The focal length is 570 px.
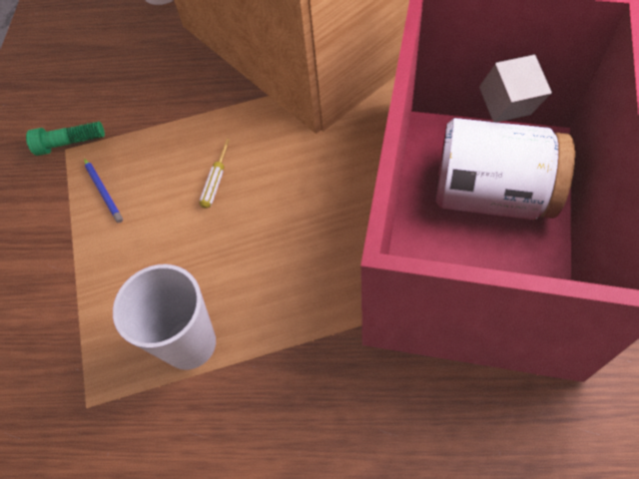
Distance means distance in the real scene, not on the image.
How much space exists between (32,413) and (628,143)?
0.57 metres

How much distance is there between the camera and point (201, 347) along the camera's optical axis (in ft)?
1.67

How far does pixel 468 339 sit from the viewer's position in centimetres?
47.6

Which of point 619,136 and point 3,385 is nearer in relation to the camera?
point 619,136

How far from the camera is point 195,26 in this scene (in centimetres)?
74.2

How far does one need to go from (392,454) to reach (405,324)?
0.383 feet

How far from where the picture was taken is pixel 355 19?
22.68 inches

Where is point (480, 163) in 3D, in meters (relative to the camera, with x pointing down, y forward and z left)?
(-0.071, 0.529, -0.149)

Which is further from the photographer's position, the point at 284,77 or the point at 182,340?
the point at 284,77

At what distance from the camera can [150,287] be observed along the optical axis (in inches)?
19.71

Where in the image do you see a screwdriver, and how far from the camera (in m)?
(213, 180), 0.630 m

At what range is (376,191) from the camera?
0.42 metres

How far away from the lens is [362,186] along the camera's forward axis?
629mm

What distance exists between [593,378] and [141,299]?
40.7 cm

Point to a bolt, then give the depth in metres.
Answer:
(62, 137), 0.664 metres

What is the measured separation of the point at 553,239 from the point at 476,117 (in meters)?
0.17

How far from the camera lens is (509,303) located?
0.40m

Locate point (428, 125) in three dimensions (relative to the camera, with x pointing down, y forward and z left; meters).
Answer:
(-0.132, 0.660, -0.126)

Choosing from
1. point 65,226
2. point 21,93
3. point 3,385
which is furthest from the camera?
point 21,93
